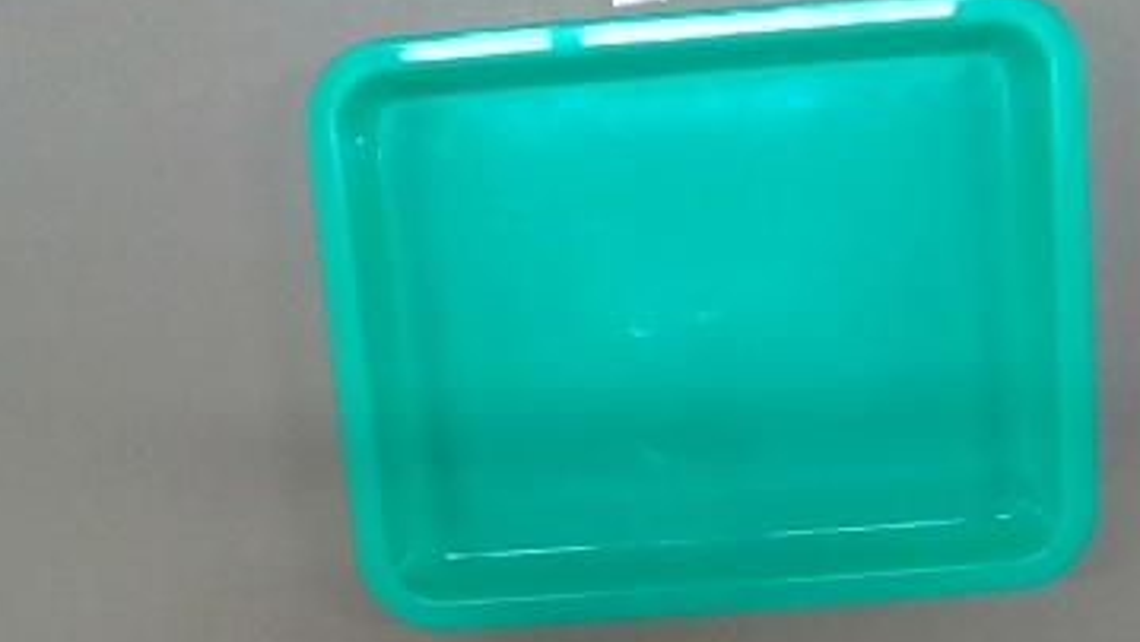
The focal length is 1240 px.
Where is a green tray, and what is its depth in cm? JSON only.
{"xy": [709, 297], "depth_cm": 56.2}
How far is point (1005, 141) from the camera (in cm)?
55.1
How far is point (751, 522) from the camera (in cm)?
57.7
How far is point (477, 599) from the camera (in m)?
0.555
